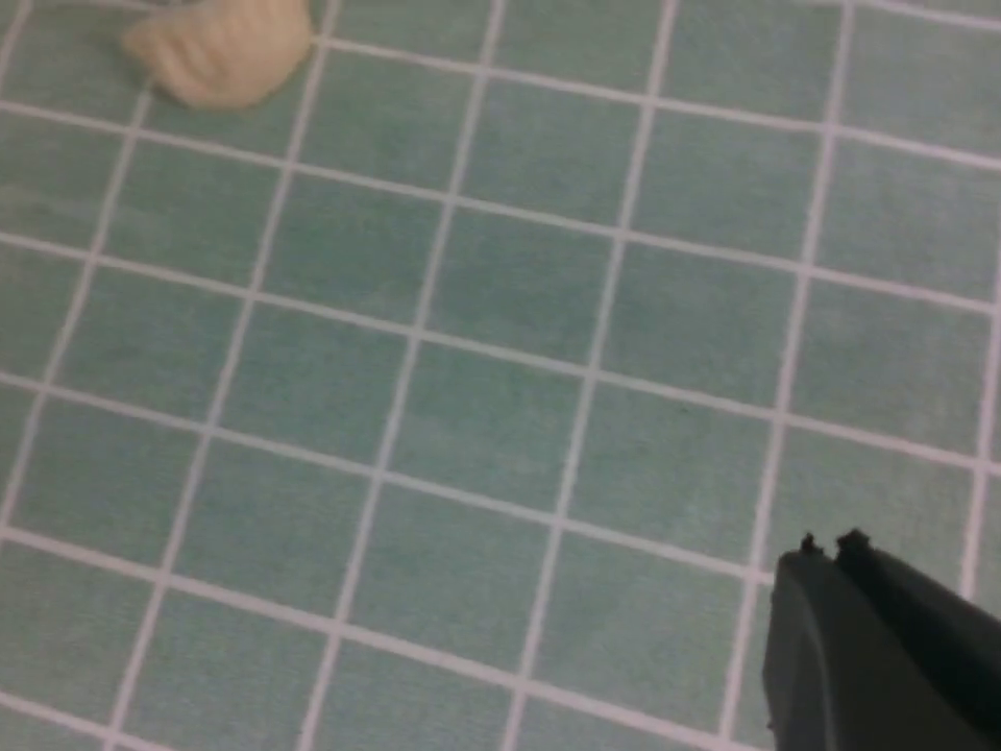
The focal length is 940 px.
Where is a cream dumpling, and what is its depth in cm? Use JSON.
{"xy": [220, 47], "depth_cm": 26.3}
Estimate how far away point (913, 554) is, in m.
0.231
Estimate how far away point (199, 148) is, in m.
0.282
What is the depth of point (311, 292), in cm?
26.7
